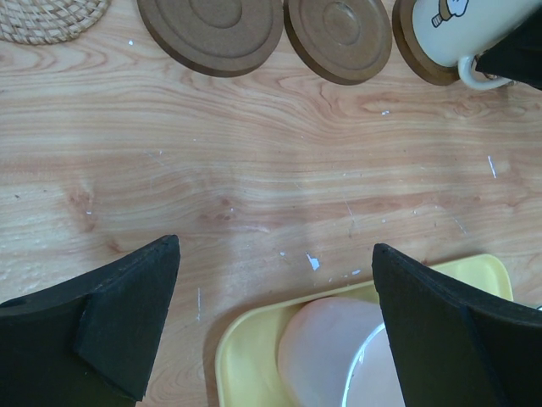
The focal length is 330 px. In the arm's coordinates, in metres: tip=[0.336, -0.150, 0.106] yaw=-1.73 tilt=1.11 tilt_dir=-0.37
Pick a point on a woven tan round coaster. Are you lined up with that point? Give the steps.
Woven tan round coaster: at (29, 21)
Spot straight below the gripper: (223, 254)
Gap right in the image ≈ -0.131 m
Gap up in the image ≈ 0.133 m
Image right, in the arm's axes = (cos(yaw), sin(yaw)) = (cos(-1.73), sin(-1.73)) = (-0.159, -0.987)
Image up, in the arm's axes = (-sin(yaw), cos(yaw)) = (0.987, -0.159)
Move = gap right * image right + gap up * image up = -0.131 * (-0.159, -0.987) + 0.133 * (0.987, -0.159) = (0.152, 0.108) m
New position = tip + move = (0.336, -0.150) + (0.152, 0.108) = (0.488, -0.042) m
Distance to move = sqrt(0.152^2 + 0.108^2) = 0.186 m
Lined up (within 0.02 m)? 0.186 >= 0.02, so no
